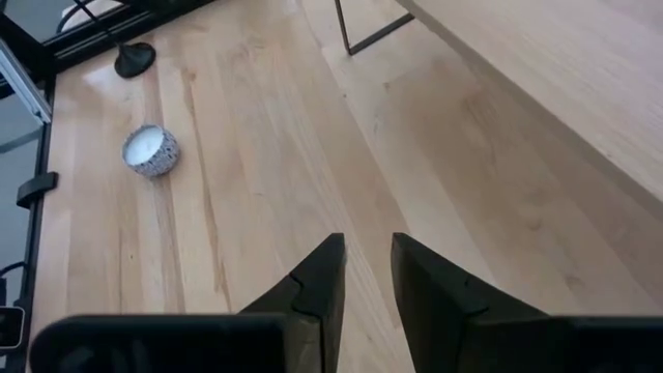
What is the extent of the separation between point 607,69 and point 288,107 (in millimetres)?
315

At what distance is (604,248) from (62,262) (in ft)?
1.84

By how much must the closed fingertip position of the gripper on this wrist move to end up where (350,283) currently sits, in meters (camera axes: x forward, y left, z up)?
(0.198, -0.006, -0.067)

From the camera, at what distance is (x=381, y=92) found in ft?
1.28

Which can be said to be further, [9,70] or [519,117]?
[9,70]

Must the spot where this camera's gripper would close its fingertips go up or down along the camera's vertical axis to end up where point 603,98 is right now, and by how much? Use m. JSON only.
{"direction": "up", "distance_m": 0.066}

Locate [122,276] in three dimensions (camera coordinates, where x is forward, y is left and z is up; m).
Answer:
(0.368, 0.232, -0.096)

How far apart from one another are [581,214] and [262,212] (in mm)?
299

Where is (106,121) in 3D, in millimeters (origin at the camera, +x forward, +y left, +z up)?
(488, 333, 100)

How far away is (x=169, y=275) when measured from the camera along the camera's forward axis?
0.35 metres

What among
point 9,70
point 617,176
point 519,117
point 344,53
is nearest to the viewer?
point 617,176

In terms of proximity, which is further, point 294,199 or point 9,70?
point 9,70

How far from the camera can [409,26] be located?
1.397 ft

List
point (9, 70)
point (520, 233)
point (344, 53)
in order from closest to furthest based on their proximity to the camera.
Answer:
point (520, 233) < point (344, 53) < point (9, 70)

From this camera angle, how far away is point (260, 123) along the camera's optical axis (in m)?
0.41

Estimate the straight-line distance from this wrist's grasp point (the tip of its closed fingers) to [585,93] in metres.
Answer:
0.16

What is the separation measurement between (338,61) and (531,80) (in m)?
0.28

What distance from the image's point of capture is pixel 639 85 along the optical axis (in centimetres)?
17.0

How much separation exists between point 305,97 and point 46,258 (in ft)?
1.22

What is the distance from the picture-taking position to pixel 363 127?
376mm

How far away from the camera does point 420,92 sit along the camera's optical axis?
37.9cm

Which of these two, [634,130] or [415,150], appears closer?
[634,130]

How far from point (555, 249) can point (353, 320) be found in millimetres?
181

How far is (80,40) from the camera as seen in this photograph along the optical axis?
57.3cm

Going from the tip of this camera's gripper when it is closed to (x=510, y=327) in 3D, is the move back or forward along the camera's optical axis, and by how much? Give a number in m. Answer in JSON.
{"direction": "back", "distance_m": 0.064}

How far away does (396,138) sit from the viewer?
1.184ft

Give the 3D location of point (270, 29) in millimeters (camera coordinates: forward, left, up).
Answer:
(489, 90, 235)
